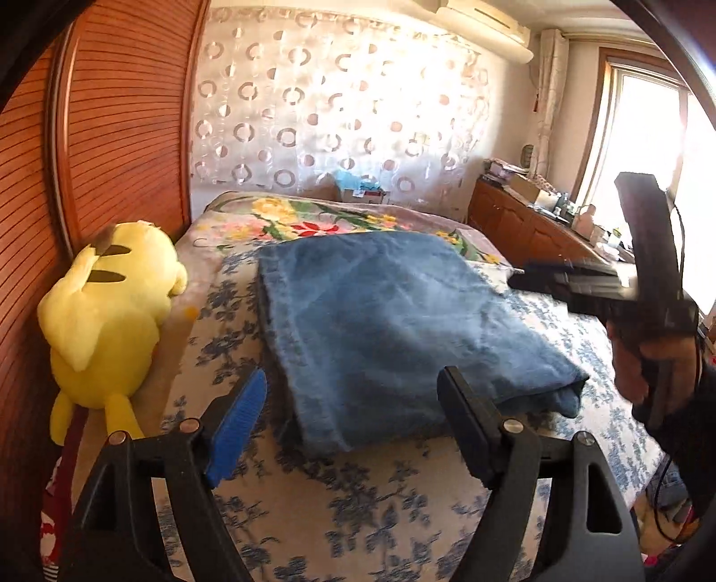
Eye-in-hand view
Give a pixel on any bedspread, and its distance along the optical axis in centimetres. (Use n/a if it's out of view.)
(358,506), 14 centimeters

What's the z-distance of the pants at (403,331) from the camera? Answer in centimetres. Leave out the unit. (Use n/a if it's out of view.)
21

